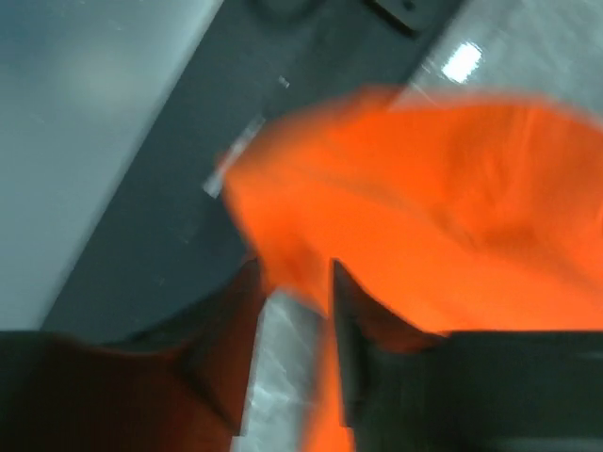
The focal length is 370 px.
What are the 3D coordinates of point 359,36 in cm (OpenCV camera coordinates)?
(3.1, -11.6, 22.7)

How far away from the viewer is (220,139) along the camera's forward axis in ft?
0.76

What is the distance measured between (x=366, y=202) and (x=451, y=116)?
0.244 feet

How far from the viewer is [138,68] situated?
0.734ft

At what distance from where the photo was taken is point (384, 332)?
78mm

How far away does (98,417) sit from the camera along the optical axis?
44mm

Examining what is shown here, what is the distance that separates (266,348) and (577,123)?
254mm

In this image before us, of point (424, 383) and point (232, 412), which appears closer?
point (424, 383)

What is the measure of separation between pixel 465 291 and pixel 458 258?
0.076ft

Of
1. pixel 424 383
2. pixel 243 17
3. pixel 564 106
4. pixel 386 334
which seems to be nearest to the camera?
pixel 424 383

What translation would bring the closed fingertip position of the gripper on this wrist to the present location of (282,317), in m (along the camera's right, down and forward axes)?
(-0.014, 0.048, 0.114)

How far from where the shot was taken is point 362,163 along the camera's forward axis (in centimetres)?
22.7

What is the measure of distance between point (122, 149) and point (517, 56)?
0.848ft

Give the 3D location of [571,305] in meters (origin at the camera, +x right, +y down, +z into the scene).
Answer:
(0.175, 0.054, 0.244)

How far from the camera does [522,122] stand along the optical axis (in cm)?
22.6

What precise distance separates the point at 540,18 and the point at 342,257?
7.72 inches

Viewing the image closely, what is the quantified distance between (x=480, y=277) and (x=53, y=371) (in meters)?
0.25

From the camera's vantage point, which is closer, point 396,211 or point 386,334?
point 386,334

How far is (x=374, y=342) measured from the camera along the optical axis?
70 millimetres

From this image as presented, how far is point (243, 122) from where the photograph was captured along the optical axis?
23.1cm

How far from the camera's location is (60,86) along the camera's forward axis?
0.736 feet

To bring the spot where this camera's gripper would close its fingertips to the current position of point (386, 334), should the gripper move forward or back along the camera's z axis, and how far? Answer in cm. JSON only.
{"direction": "back", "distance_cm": 7.3}

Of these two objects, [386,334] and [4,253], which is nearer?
[386,334]

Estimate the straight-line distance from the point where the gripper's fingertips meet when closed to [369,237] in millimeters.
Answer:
98

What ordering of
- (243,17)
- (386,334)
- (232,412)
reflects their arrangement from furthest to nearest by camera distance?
(243,17), (232,412), (386,334)

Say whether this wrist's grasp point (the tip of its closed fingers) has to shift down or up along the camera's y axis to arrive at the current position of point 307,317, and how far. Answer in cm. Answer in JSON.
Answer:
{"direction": "down", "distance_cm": 4.8}

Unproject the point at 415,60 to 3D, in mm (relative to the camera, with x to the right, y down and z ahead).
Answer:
(67, -103, 233)
